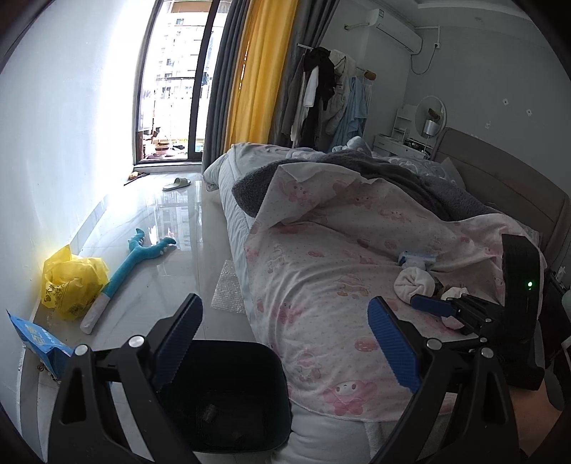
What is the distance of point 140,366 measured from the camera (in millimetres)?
60

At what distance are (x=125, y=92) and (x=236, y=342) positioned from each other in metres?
2.012

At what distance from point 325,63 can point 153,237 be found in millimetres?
1846

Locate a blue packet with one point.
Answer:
(39, 339)

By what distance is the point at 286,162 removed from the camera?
0.428 m

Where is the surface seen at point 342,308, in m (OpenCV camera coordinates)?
(0.083, 0.101, 0.292)

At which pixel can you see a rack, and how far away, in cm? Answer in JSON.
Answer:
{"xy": [328, 93], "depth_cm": 163.6}

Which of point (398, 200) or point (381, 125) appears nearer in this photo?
point (398, 200)

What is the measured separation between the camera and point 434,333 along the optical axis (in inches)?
9.61

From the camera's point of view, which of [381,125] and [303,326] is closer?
[303,326]

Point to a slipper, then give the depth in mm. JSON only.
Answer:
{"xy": [177, 184], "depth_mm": 1596}

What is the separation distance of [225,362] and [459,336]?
448 mm

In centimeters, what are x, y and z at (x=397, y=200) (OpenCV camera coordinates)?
(26.6, -8.6, 46.1)

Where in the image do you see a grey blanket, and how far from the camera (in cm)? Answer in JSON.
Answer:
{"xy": [410, 178], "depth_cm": 53.8}

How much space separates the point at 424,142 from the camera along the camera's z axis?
1.969 meters

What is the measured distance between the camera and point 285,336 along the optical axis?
0.332m

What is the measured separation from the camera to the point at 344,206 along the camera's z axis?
45.1cm

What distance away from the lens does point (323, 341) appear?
0.266 m

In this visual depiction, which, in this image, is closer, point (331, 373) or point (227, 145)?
point (331, 373)

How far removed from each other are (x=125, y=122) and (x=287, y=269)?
1.992m

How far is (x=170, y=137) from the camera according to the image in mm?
2433

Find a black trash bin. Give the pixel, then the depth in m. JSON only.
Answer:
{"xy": [228, 396], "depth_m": 0.473}

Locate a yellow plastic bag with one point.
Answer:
[71, 282]
